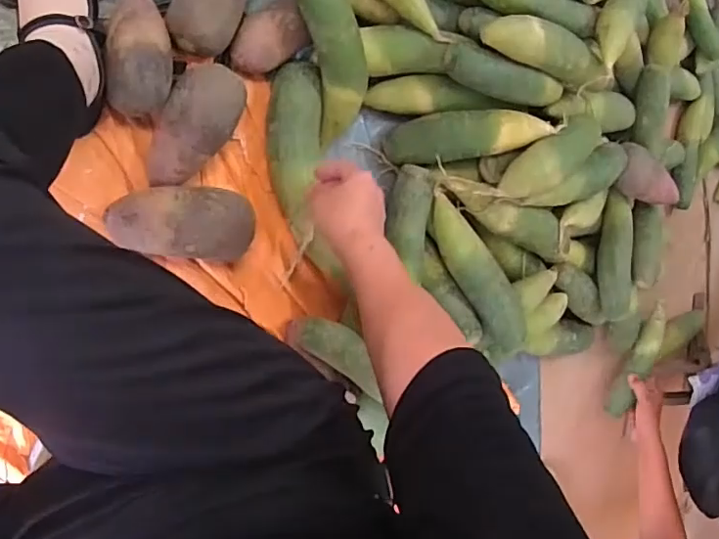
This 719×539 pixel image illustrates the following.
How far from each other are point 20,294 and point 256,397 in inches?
6.08

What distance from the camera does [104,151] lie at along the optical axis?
2.012 ft

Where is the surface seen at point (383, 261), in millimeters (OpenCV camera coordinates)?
(20, -6, 484)

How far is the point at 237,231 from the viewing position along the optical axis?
2.067 ft

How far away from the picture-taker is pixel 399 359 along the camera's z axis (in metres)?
0.418

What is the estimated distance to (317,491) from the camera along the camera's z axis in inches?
14.33

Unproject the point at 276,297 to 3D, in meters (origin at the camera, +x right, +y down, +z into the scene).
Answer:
(-0.101, 0.034, 0.724)

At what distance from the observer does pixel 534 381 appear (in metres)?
0.973

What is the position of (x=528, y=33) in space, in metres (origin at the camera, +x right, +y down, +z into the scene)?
(0.216, -0.266, 0.649)

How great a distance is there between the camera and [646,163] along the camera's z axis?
83.0 cm

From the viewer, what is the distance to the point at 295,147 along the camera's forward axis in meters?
0.661

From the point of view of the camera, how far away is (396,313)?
436 millimetres

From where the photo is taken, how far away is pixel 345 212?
53.9 centimetres
